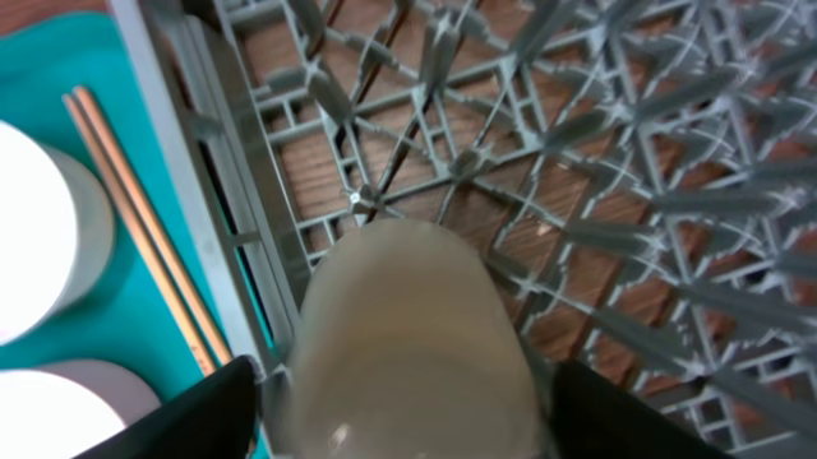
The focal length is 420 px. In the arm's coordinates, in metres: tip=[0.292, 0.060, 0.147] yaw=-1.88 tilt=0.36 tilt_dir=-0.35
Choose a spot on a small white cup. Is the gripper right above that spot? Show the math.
Small white cup: pixel (407, 343)
Spot straight below the gripper: (403, 379)
Gap right in the picture ~ 0.001 m
Gap up in the picture ~ 0.014 m
Picture right, in the arm's axes = (cos(yaw), sin(yaw)) = (cos(-1.88), sin(-1.88)) = (-0.304, -0.953)
Picture up, in the arm's axes = (-sin(yaw), cos(yaw)) = (0.953, -0.304)
Move = gap right * picture right + gap up * picture up = 0.001 * (-0.304, -0.953) + 0.014 * (0.953, -0.304) = (0.013, -0.005) m
Target = tip + move = (0.292, 0.060) + (0.013, -0.005) = (0.305, 0.055) m
Length of the move = sqrt(0.013**2 + (-0.005)**2) = 0.014 m
Lined up (within 0.02 m)? 0.014 < 0.02, so yes
